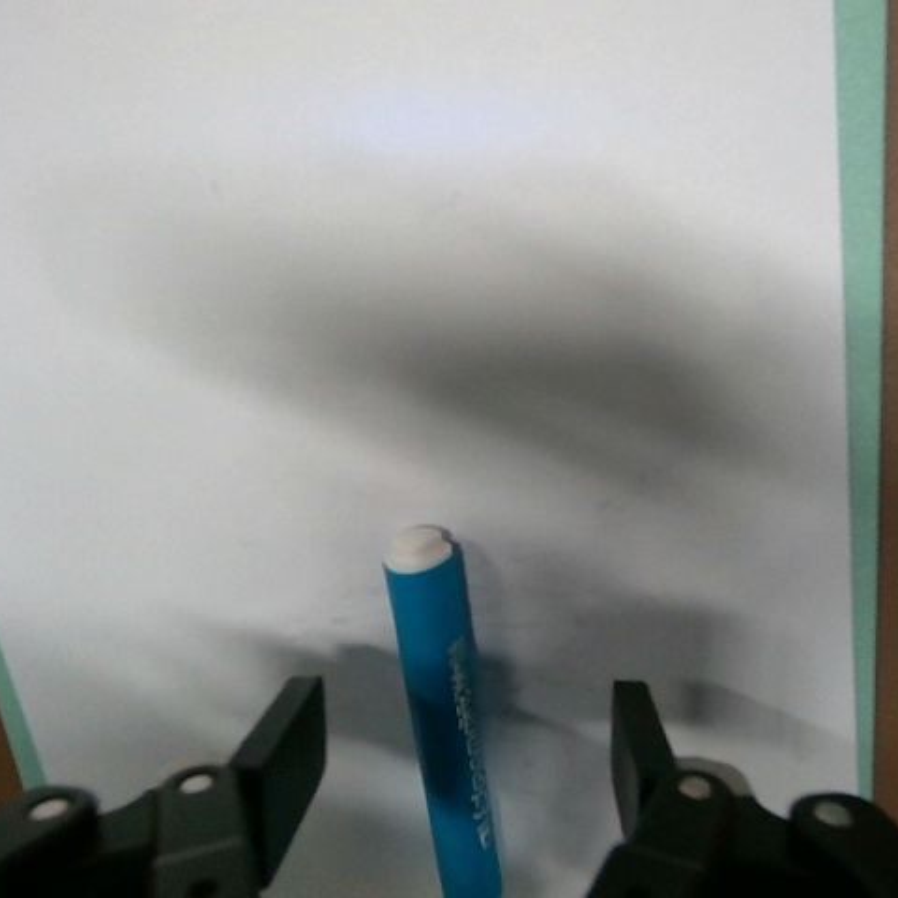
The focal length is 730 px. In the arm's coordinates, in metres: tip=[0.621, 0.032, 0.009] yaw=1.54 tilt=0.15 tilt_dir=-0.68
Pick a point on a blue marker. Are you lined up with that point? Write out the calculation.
Blue marker: at (442, 693)
Spot straight below the gripper: (473, 714)
Error right in the image ≈ -0.006 m
Error up in the image ≈ 0.007 m
Image right, in the arm's axes = (cos(yaw), sin(yaw)) = (cos(1.54), sin(1.54)) = (0.031, 1.000)
Image up, in the arm's axes = (-sin(yaw), cos(yaw)) = (-1.000, 0.031)
Move = error right × image right + error up × image up = -0.006 × (0.031, 1.000) + 0.007 × (-1.000, 0.031) = (-0.007, -0.006) m
Target = tip + move = (0.621, 0.032) + (-0.007, -0.006) = (0.614, 0.026) m
Distance to move = √((-0.007)² + (-0.006)²) = 0.009 m
Lined up (within 0.02 m)? 0.009 < 0.02, so yes
